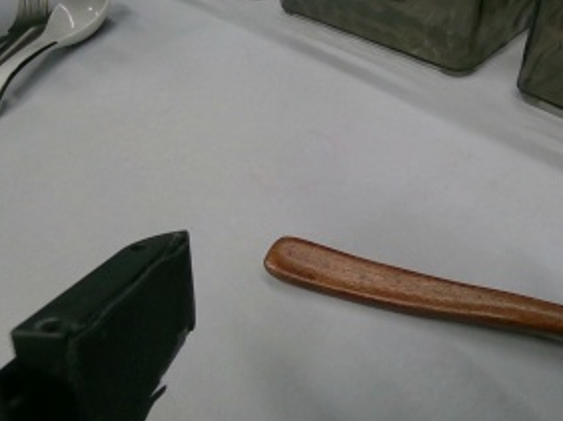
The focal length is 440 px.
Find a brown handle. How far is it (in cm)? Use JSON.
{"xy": [302, 262], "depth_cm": 14.8}
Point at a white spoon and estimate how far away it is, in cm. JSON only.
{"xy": [78, 14], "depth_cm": 29.6}
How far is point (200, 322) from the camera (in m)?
0.144
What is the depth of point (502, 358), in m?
0.125
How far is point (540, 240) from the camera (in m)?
0.150
